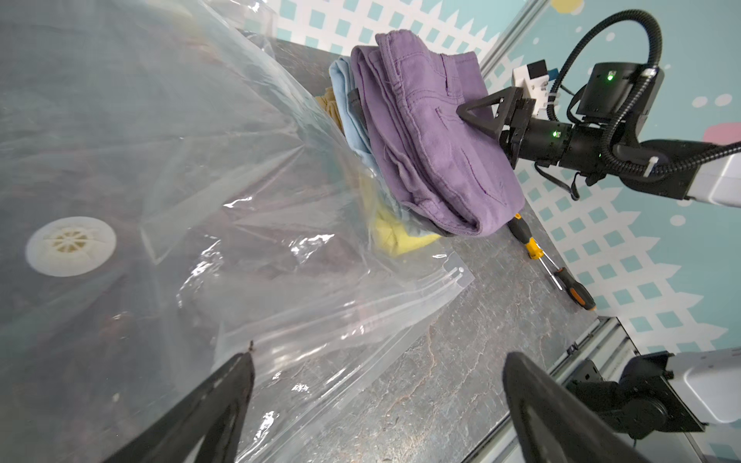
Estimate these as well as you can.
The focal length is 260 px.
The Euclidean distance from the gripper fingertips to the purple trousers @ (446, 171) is 9.4 inches.
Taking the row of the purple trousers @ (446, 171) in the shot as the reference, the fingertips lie below it.
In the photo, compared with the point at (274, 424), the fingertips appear higher.
